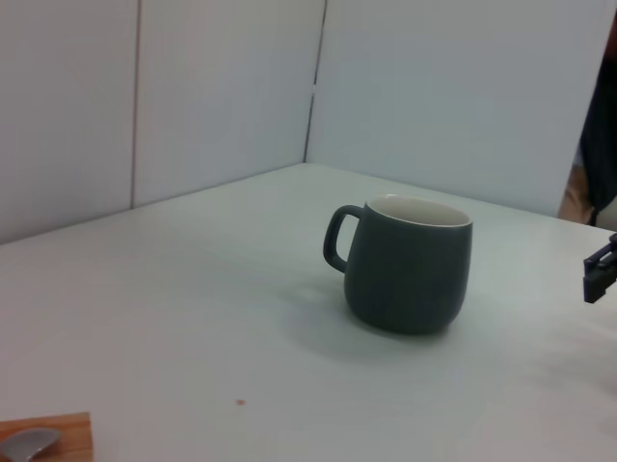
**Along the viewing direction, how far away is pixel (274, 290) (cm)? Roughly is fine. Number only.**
49

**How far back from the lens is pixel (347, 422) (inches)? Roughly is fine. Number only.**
13

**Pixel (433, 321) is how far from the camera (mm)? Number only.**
441

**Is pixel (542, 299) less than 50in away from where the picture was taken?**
Yes.

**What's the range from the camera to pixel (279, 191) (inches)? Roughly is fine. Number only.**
32

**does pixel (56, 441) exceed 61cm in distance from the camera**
No.

